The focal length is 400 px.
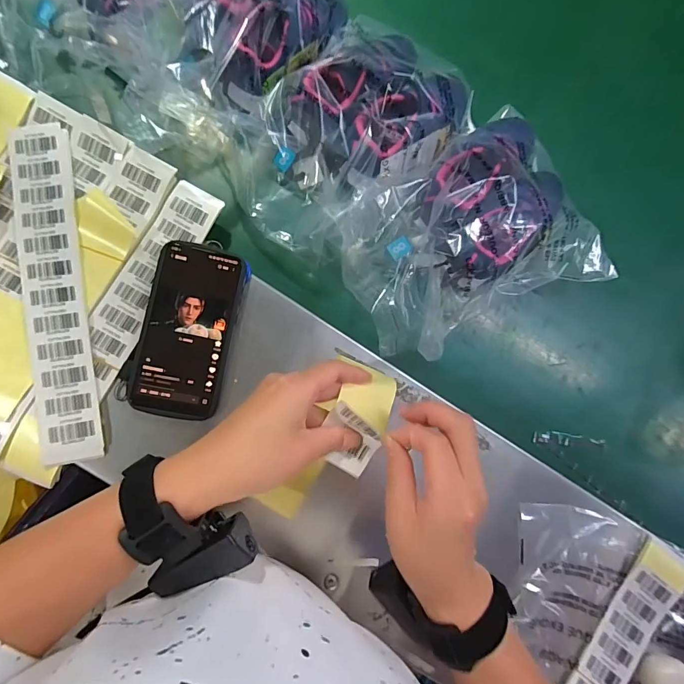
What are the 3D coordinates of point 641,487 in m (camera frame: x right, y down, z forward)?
(0.364, 0.178, 0.503)

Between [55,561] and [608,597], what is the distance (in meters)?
0.508

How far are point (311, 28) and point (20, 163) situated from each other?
0.319m

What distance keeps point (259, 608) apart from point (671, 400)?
531mm

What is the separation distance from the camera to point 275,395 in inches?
10.70

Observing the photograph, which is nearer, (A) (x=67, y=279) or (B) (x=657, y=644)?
(A) (x=67, y=279)

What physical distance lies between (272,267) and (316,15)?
258 mm

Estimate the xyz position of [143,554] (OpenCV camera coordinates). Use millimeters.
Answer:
(-120, 128, 233)

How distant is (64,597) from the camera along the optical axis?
0.233 meters

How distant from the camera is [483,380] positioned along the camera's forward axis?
1.534 feet

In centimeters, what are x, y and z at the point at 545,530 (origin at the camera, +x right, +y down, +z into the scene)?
(21.4, 20.0, 43.2)

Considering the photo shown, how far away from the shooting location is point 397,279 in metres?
0.328

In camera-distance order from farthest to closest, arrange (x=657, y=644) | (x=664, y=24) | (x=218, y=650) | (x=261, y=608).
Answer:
1. (x=664, y=24)
2. (x=657, y=644)
3. (x=261, y=608)
4. (x=218, y=650)

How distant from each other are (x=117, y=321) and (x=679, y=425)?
656 mm

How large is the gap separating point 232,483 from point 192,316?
188 mm

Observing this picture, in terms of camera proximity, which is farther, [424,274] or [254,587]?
[424,274]

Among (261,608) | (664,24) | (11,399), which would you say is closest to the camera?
(261,608)

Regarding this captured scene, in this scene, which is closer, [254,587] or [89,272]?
[254,587]

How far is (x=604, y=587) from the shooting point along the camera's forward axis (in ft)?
1.404

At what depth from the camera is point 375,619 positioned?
38.5 cm

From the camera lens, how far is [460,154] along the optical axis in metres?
0.420

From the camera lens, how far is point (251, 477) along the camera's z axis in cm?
25.3

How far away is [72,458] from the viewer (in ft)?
1.147
